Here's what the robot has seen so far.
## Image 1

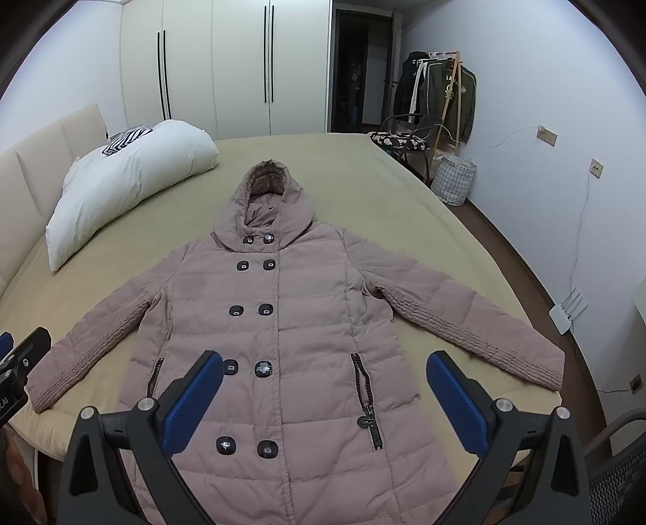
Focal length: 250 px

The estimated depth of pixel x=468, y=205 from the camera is 187.1 centimeters.
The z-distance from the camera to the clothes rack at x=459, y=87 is 137.8 centimeters.
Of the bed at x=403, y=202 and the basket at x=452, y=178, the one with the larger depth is the basket.
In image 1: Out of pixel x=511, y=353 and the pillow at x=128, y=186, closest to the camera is pixel x=511, y=353.
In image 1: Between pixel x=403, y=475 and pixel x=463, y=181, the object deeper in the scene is pixel x=463, y=181.
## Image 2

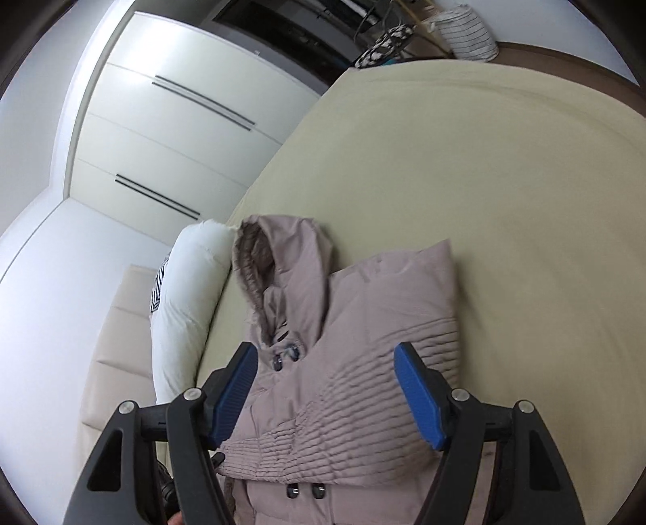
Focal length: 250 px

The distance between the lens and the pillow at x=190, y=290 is 80.3 centimeters.
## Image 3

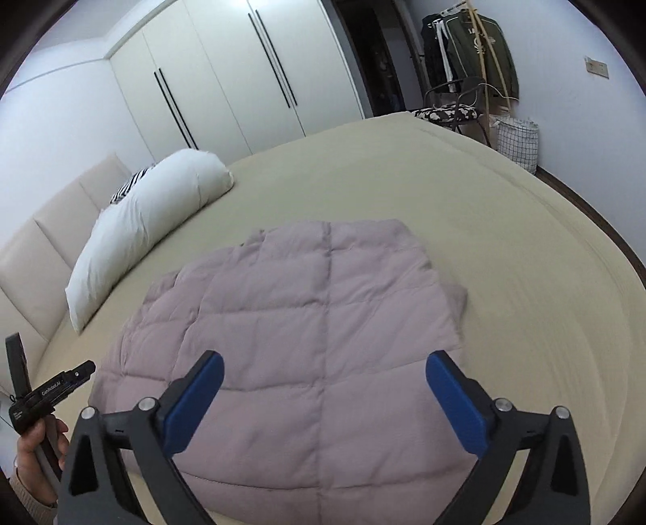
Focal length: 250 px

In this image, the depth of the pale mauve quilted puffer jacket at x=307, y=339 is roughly 18.3 centimeters.
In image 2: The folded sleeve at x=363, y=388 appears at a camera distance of 18.0 centimeters.
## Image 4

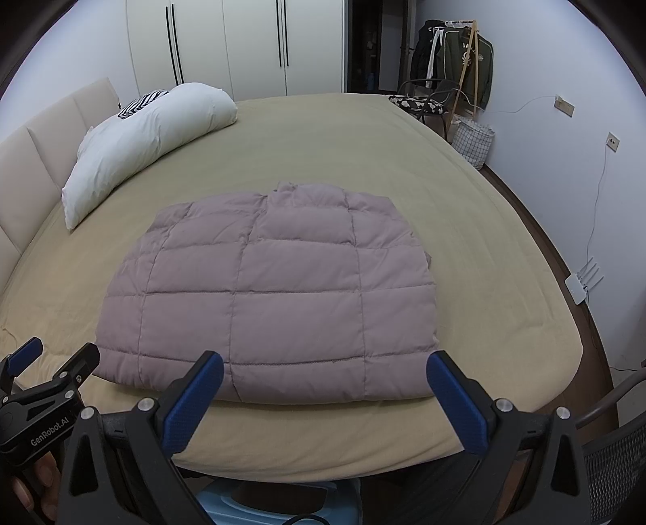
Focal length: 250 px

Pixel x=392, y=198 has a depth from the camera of 49.4 centimeters.
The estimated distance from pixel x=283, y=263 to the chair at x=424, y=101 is 203.6 centimeters.
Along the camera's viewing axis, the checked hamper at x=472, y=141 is 148.7 centimeters out.
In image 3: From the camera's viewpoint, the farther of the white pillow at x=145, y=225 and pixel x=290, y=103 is pixel x=290, y=103.
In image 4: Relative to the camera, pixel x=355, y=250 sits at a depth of 31.4 centimeters.
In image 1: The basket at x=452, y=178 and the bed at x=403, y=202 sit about 137.5 centimeters from each other.
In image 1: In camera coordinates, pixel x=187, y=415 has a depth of 7.0 centimeters.
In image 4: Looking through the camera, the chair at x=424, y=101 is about 149.0 centimeters away.
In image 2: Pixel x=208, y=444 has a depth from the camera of 6.2 centimeters.
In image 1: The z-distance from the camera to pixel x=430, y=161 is 177.2 centimeters.
